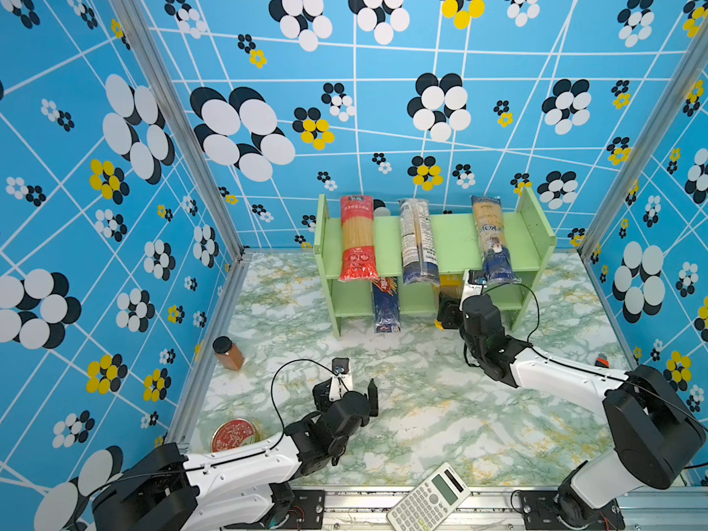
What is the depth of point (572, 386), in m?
0.53
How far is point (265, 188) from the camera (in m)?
1.08
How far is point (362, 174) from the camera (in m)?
1.05
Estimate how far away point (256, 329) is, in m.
1.04
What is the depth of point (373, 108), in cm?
91.1
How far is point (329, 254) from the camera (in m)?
0.83
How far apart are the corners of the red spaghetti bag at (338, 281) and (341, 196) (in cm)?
26.2
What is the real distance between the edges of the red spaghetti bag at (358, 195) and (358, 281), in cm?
26.5
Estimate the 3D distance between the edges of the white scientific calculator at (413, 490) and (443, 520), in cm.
7.9
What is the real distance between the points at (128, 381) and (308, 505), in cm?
45.7
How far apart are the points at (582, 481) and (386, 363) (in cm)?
50.0
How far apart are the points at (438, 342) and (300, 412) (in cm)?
40.5
